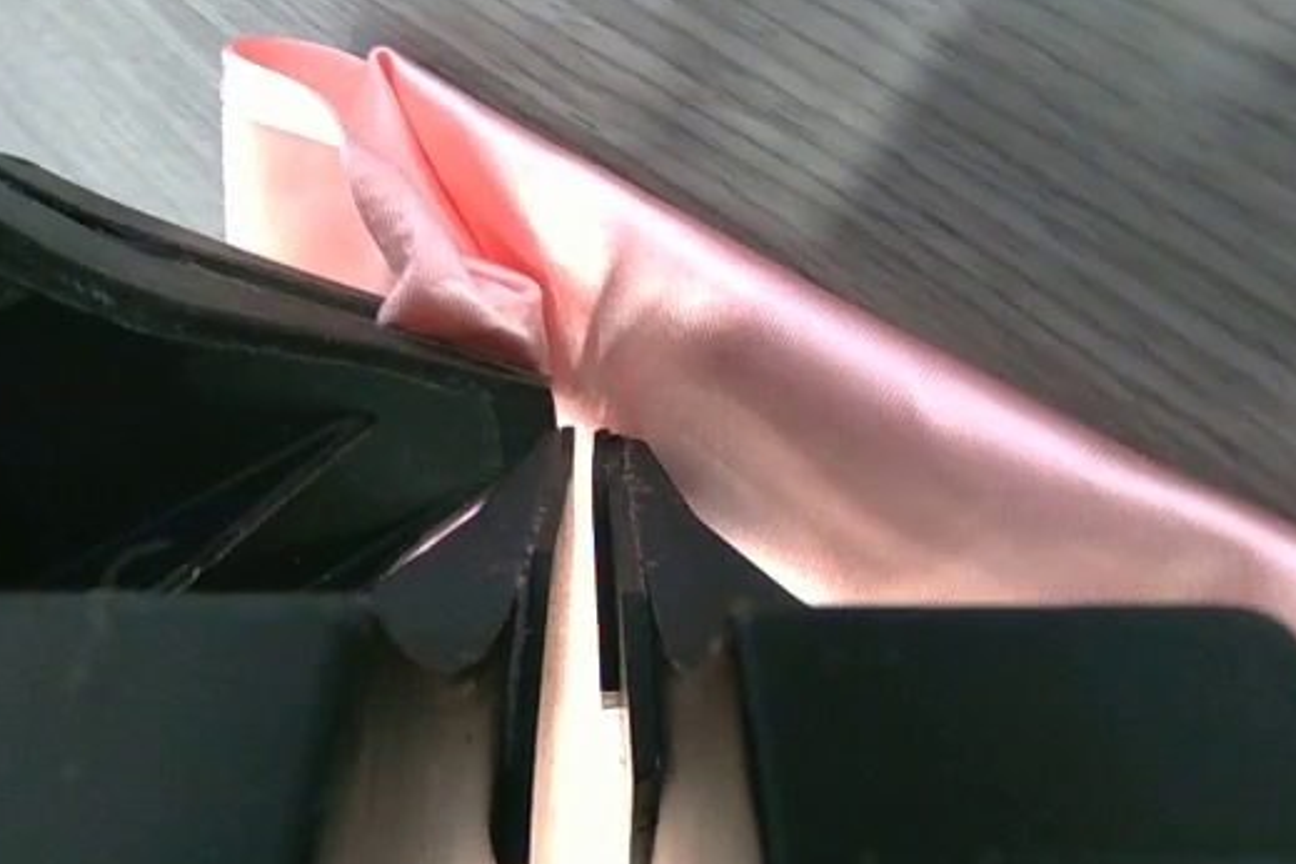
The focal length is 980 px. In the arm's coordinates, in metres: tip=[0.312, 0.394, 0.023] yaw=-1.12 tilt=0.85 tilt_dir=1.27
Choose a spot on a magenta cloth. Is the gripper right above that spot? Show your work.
Magenta cloth: at (867, 468)
Going straight down, the gripper lands at: (589, 459)
Error right in the image: about 0.044 m
Error up in the image: about 0.012 m
Image right, in the arm's axes = (cos(yaw), sin(yaw)) = (cos(-1.12), sin(-1.12)) = (0.436, -0.900)
Image up, in the arm's axes = (-sin(yaw), cos(yaw)) = (0.900, 0.436)
Move = error right * image right + error up * image up = 0.044 * (0.436, -0.900) + 0.012 * (0.900, 0.436) = (0.030, -0.034) m
Goal = tip + move = (0.312, 0.394) + (0.030, -0.034) = (0.342, 0.360) m
Distance to move = sqrt(0.030^2 + (-0.034)^2) = 0.045 m
Lined up (within 0.02 m)? 0.045 >= 0.02, so no
